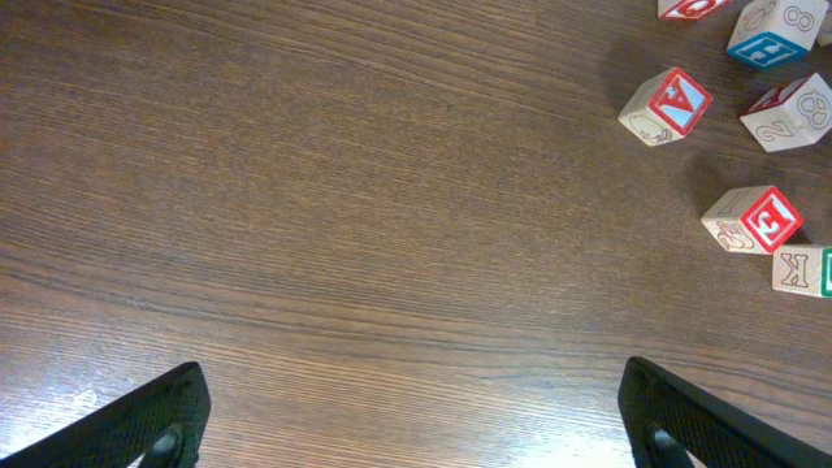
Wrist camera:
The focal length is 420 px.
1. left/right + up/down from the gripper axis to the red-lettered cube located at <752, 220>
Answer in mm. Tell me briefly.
You'd move 196 mm to the right and 28 mm down.
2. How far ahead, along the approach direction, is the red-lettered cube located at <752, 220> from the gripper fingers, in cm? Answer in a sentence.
Depth-wise, along the approach, the red-lettered cube located at <752, 220> lies in front of the fingers by 15.3 cm.
